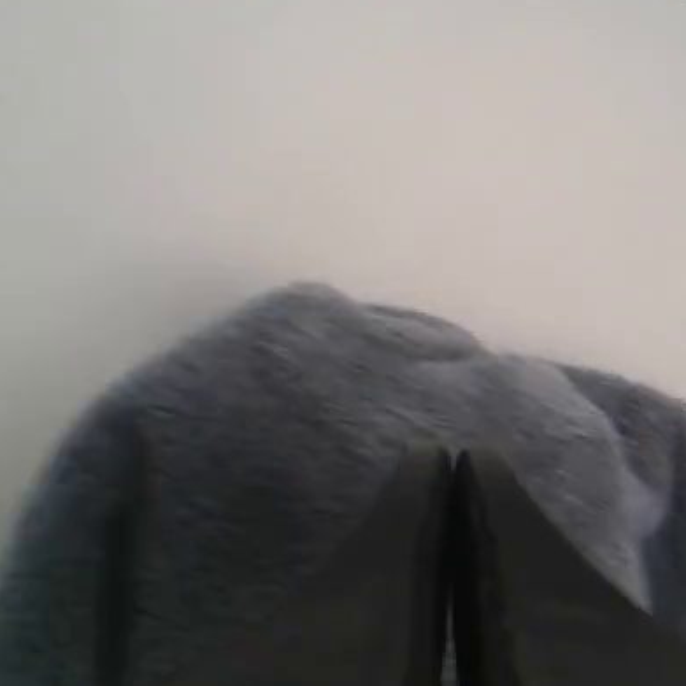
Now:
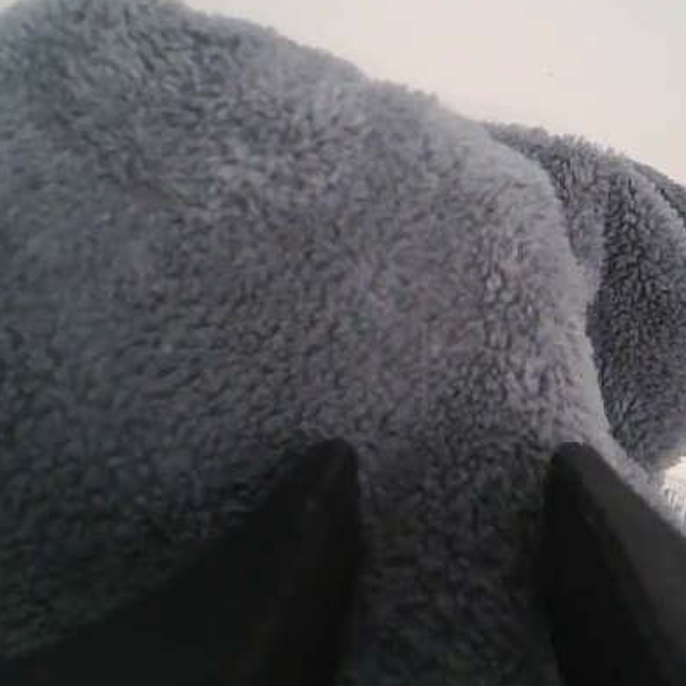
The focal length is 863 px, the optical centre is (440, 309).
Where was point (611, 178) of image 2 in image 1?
[676, 421]
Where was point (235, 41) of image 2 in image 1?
[403, 330]
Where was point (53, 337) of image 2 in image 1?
[267, 542]
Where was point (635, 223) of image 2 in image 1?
out of view
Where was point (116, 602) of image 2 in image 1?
on the gripper
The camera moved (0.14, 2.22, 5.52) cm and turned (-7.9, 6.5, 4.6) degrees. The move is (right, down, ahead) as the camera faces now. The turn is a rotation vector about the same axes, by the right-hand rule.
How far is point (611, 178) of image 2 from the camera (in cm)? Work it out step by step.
In image 1: (676, 421)
Lens distortion: small
Corrected for the turn = (676, 421) rotated by (7.9, -6.5, -4.6) degrees = (575, 285)
Shift in y = 285 - 178 = 107 px
Pixels from centre = 285 - 309 = -24 px
Depth = (focal length · move down - pixels from centre · move ahead) / shift = (863 · 2.22 - (-24) · 5.52) / 107 = (1915.86 - (-132.48)) / 107 = 2048.34 / 107 = 19.1 cm
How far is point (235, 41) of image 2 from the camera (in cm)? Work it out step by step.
In image 1: (403, 330)
Lens distortion: small
Corrected for the turn = (403, 330) rotated by (7.9, -6.5, -4.6) degrees = (300, 217)
Shift in y = 217 - 41 = 176 px
Pixels from centre = 217 - 309 = -92 px
Depth = (focal length · move down - pixels from centre · move ahead) / shift = (863 · 2.22 - (-92) · 5.52) / 176 = (1915.86 - (-507.84)) / 176 = 2423.7 / 176 = 13.8 cm
